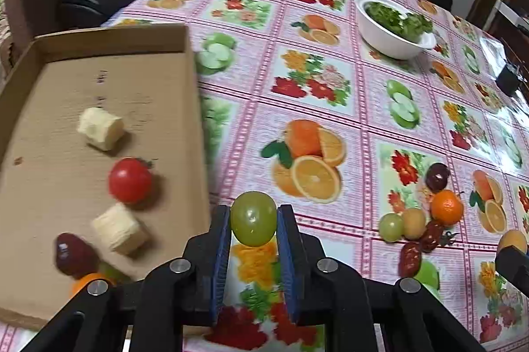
Which of the two gets the smaller horizontal pixel coordinate, the dark purple fruit located at x=77, y=259 or the orange fruit located at x=316, y=181?
=> the dark purple fruit
If the image is rotated 180 degrees, which side of the green grape located at x=252, y=209 does the red tomato located at x=131, y=177 end up on: right or left?
=> right
If a lamp at the camera lit two equally pale objects, which would get less light, the red tomato located at x=131, y=177 or the green grape located at x=252, y=209?
=> the red tomato
To stretch a string straight from the camera to one object, which needs the longer string, the dark purple fruit located at x=77, y=259 or the orange fruit located at x=316, y=181?
=> the orange fruit
If the orange fruit located at x=316, y=181 were turned to face toward the red tomato located at x=131, y=177, which way would it face in the image, left or right?
=> left
If you're looking at the green grape located at x=252, y=209 in the image and want to look at the dark purple fruit located at x=77, y=259 next, which way do you shift your gaze, left or right?
=> left
